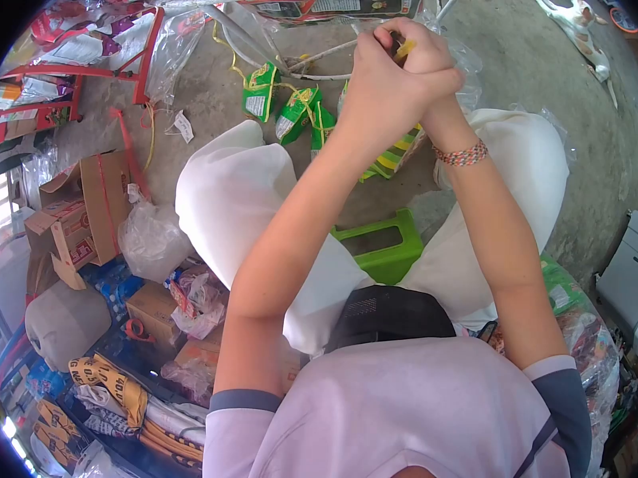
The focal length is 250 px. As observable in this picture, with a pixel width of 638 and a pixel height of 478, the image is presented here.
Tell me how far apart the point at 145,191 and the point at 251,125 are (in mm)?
604

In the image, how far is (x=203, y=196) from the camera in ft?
0.817

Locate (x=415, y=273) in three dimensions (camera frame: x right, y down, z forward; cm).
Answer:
(17.8, 6.3, 42.6)

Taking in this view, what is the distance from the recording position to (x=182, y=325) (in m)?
0.852

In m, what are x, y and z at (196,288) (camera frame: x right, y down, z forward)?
(-0.460, 0.181, 0.826)

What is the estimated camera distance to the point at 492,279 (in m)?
0.234

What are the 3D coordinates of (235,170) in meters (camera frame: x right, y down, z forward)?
(-0.098, -0.080, 0.267)

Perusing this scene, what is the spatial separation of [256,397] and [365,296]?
23.4 cm

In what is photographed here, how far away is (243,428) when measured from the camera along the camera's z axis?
15.5 centimetres

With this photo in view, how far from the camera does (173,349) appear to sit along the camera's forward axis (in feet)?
2.804

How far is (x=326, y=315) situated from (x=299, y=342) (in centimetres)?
7.6

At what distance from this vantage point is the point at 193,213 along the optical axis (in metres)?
0.255

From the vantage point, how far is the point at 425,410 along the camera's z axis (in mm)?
142

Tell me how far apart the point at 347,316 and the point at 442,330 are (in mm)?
148

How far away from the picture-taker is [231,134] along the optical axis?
16.90 inches

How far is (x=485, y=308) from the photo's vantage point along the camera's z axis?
1.058ft
